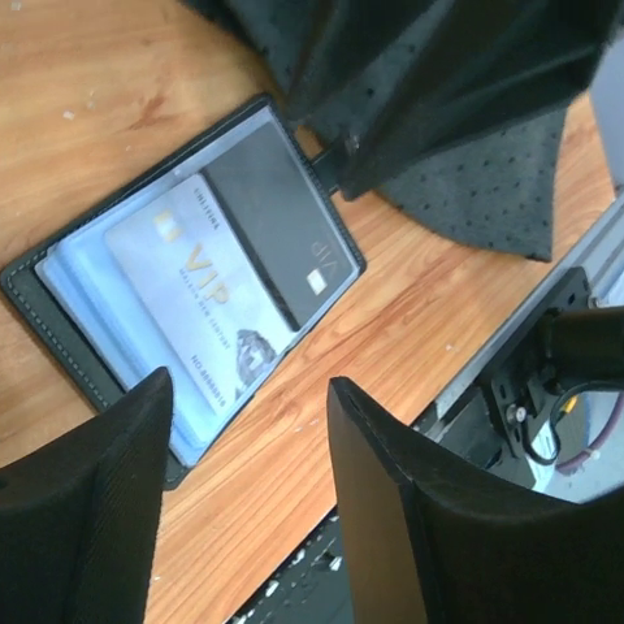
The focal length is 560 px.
The length of the black card at (278, 213) is about 85 mm.
The Euclidean distance from the white card at (195, 293) to the black card at (278, 213) measures 62 mm.
